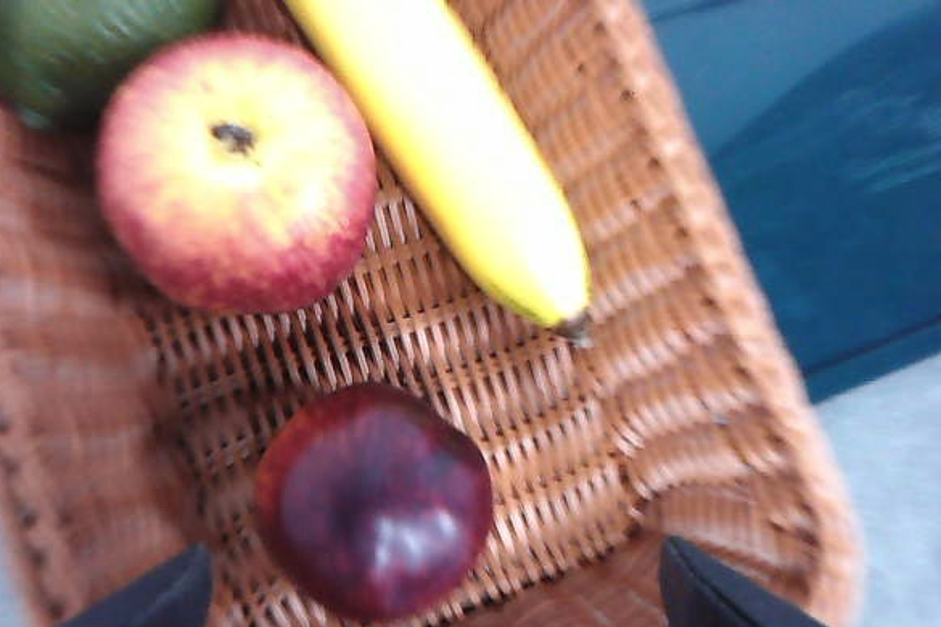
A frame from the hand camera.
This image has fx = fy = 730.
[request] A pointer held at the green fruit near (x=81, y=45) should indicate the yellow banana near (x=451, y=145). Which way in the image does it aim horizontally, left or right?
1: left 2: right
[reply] 2
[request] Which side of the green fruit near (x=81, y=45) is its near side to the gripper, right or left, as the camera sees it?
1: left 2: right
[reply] 2
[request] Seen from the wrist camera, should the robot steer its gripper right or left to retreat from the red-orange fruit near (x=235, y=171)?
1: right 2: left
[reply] 1
